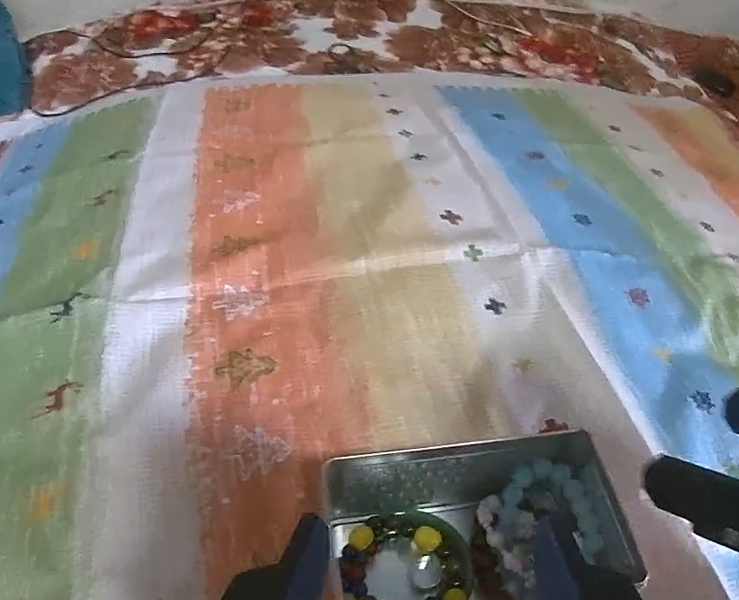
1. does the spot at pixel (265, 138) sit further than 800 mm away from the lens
No
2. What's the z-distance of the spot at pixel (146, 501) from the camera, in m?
0.273 m
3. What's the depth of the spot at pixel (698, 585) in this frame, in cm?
22.9 cm
